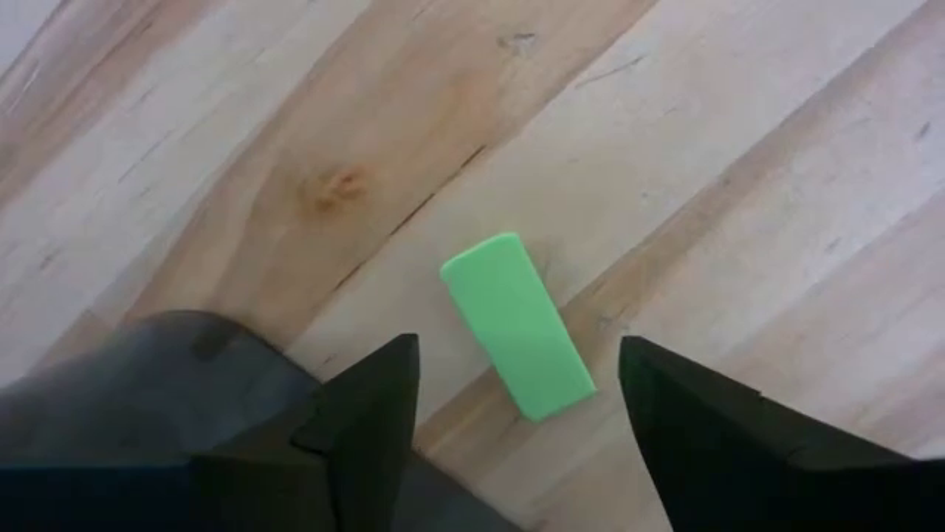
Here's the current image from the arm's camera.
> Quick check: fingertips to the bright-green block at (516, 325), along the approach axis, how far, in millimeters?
22
